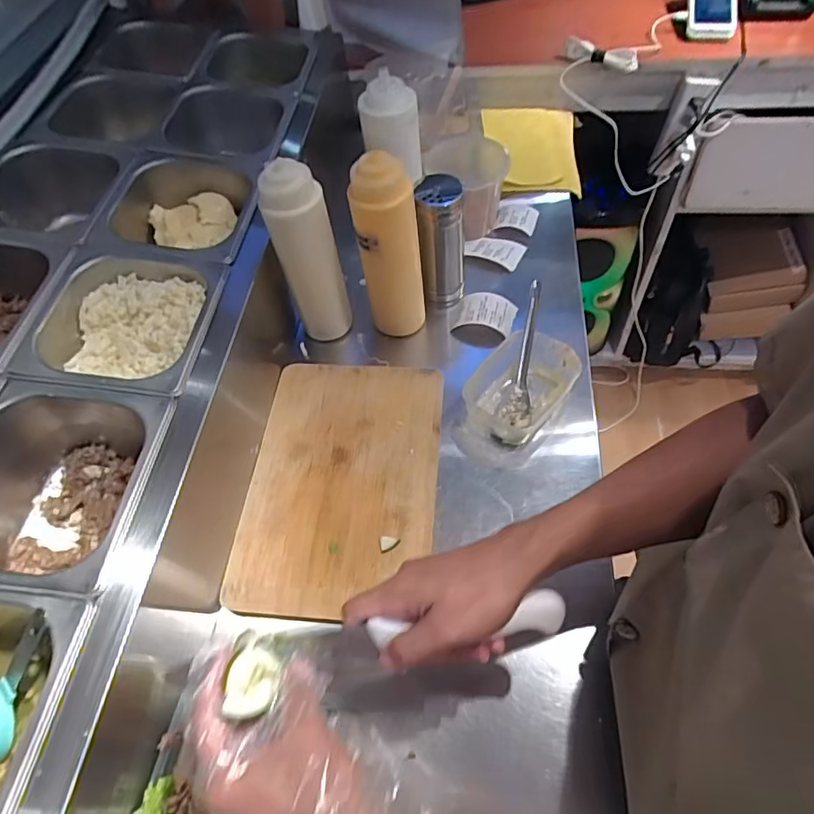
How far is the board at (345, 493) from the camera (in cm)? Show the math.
Opposite edges: (330, 364), (332, 622)
True size across the line of sight ≈ 28.0 cm
Size in pixels = √((332 − 330)² + (622 − 364)²) = 258 px
Focal length ≈ 540 px
Distance from the camera = focal length × true size / size in pixels = 540 × 28.0 / 258 = 58.6 cm
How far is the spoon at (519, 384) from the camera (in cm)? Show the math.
Opposite edges: (540, 283), (512, 425)
True size across the line of sight ≈ 17.0 cm
Size in pixels = √((540 − 512)² + (425 − 283)²) = 145 px
Distance from the camera = focal length × true size / size in pixels = 540 × 17.0 / 145 = 63.3 cm
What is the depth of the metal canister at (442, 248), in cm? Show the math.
Opposite edges: (438, 173), (440, 308)
True size across the line of sight ≈ 16.9 cm
Size in pixels = √((440 − 438)² + (308 − 173)²) = 135 px
Distance from the camera = focal length × true size / size in pixels = 540 × 16.9 / 135 = 67.6 cm
